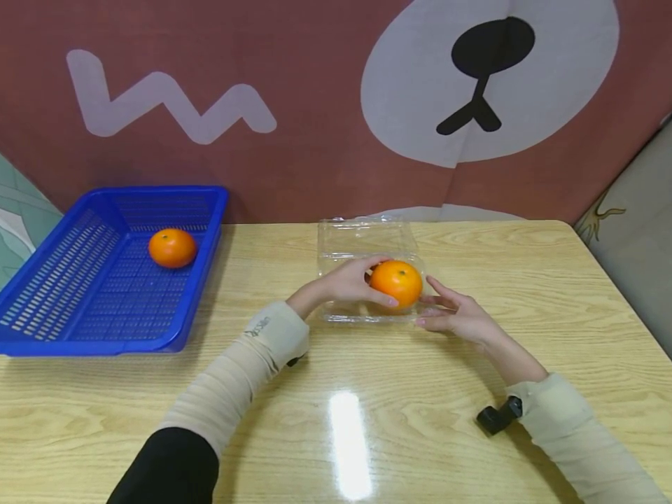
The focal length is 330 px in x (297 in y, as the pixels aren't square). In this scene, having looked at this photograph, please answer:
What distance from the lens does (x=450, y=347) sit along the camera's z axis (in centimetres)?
49.4

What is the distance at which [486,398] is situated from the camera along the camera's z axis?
442 millimetres

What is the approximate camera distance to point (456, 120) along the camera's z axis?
501 millimetres

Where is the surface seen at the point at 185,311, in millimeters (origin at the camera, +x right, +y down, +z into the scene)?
(-192, 84, 418)

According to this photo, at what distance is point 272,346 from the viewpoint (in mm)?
366

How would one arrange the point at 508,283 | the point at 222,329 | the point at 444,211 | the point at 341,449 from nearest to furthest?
the point at 341,449 < the point at 222,329 < the point at 508,283 < the point at 444,211

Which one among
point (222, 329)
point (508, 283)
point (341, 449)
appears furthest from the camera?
point (508, 283)

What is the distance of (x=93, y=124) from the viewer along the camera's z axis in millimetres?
500

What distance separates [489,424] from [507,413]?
2.6 centimetres

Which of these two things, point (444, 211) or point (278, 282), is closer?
point (278, 282)

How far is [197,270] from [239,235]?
207mm

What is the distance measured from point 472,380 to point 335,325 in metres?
0.209

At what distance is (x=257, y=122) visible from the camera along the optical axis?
0.491 m

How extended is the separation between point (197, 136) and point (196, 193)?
13.1 centimetres

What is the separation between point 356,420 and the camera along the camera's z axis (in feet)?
1.370

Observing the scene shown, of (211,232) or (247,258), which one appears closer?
(211,232)

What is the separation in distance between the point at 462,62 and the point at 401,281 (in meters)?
0.329

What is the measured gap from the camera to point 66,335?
0.505 metres

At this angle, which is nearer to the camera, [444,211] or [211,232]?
[211,232]

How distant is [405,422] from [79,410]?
0.430 metres

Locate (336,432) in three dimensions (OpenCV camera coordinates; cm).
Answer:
(0.0, 24.9, 40.9)

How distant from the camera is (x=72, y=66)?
43.2 centimetres

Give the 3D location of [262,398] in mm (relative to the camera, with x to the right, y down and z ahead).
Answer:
(-99, 219, 443)
